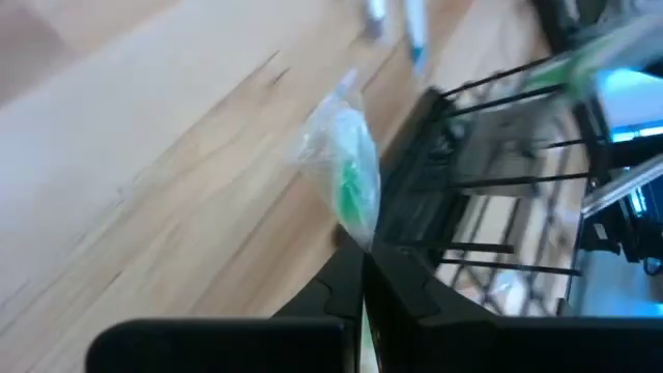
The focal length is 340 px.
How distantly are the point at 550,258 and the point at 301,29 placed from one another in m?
0.401

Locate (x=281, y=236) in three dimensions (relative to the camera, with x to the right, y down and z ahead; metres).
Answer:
(-0.027, 0.024, 0.172)

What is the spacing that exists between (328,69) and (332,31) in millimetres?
26

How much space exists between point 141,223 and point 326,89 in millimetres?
124

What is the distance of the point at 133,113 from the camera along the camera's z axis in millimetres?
134

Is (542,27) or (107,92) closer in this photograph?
(107,92)

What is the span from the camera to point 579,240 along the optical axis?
492mm

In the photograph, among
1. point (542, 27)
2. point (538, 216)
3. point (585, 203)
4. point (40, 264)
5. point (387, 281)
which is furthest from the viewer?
point (585, 203)

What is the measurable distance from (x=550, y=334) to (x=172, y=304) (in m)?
0.139

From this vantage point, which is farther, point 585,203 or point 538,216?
point 585,203

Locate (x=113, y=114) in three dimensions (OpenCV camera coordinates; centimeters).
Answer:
(-8.6, -2.9, 12.9)

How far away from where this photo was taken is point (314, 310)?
61 millimetres

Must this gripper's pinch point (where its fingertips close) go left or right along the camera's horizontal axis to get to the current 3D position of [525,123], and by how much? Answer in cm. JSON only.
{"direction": "right", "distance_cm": 9.9}

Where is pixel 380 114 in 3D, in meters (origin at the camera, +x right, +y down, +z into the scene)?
(0.032, -0.052, 0.230)

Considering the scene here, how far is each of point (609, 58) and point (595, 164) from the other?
0.484 metres

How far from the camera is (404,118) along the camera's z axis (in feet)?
0.805

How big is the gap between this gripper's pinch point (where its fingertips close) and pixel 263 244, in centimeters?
7.2

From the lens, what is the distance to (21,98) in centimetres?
11.2

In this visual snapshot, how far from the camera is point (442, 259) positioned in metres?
0.248

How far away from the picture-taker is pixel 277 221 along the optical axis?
0.563ft

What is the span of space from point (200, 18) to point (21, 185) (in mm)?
99

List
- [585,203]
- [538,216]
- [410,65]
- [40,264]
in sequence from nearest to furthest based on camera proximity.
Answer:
[40,264]
[410,65]
[538,216]
[585,203]

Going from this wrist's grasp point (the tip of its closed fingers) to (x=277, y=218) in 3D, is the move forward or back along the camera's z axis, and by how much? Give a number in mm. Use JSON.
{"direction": "forward", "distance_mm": 62}

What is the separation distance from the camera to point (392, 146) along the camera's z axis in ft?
0.757

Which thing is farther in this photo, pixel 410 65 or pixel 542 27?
pixel 542 27

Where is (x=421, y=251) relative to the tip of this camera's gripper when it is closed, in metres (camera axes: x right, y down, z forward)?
(0.048, 0.022, 0.114)

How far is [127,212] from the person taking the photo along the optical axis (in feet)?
0.425
